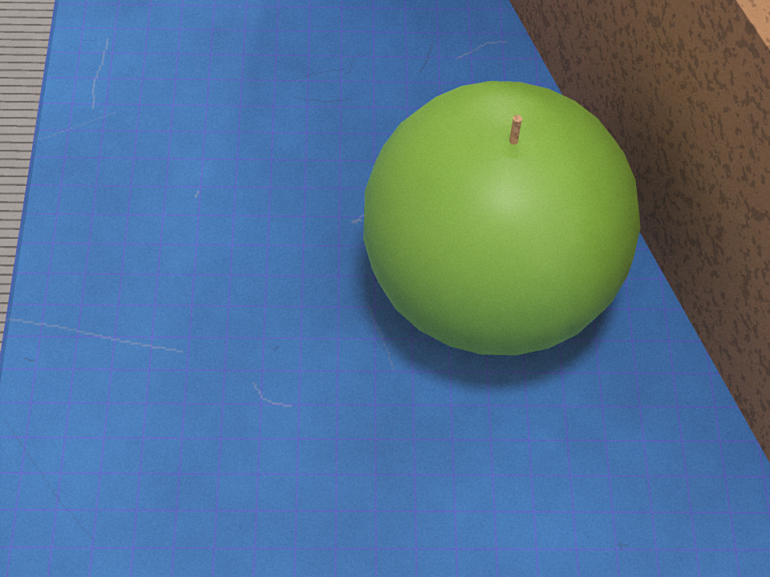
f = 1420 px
<question>depth of the point at (755, 315)
I need it in centimeters. A rough figure will do. Answer in JSON.</question>
<answer>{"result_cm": 41}</answer>
<question>please estimate depth for the point at (117, 576)
I need it in centimeters. A rough figure will do. Answer in JSON.</question>
<answer>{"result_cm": 41}</answer>
<question>Between the point at (117, 576) and the point at (755, 315), what's the distance in centimeters? A rough figure will do. Answer in JSON.</question>
<answer>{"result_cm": 20}</answer>
<question>How much further from the lens than the point at (756, 105) is the point at (617, 366) in centimeters? A rough figure will do. Answer in JSON.</question>
<answer>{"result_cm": 7}</answer>
